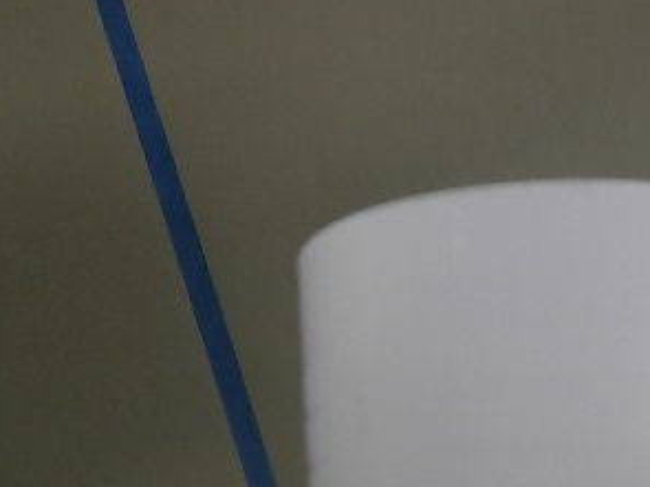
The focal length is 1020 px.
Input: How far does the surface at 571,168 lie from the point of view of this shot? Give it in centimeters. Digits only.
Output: 43.2
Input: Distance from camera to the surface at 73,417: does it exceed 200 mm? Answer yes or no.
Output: Yes.
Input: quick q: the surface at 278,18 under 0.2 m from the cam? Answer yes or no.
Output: No.
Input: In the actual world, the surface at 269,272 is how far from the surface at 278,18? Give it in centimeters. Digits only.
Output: 10.1
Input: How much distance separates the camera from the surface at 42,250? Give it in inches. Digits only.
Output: 15.1
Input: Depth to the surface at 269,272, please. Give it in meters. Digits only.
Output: 0.400
